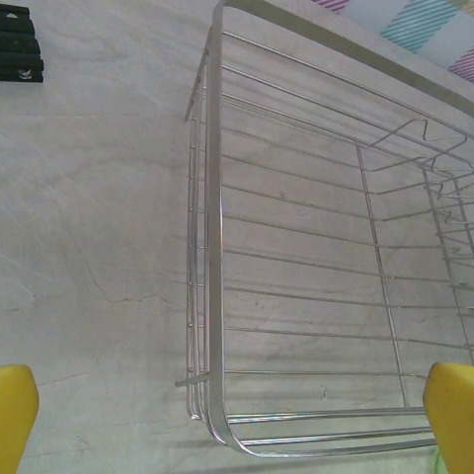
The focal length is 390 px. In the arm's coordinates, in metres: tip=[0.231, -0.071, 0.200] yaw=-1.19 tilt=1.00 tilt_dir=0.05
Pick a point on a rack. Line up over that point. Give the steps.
Rack: at (213, 248)
Spot straight below the gripper: (93, 415)
Gap right in the picture ≈ 0.032 m
Gap up in the picture ≈ 0.077 m
Picture right, in the arm's axes = (cos(yaw), sin(yaw)) = (cos(-1.19), sin(-1.19)) = (0.372, -0.928)
Picture up, in the arm's axes = (-sin(yaw), cos(yaw)) = (0.928, 0.372)
Move = gap right · picture right + gap up · picture up = 0.032 · (0.372, -0.928) + 0.077 · (0.928, 0.372) = (0.083, -0.001) m
New position = tip + move = (0.231, -0.071) + (0.083, -0.001) = (0.314, -0.072) m
Length of the move = √(0.083² + (-0.001)²) = 0.083 m
Lined up already (within 0.02 m)? 0.083 ≥ 0.02, so no
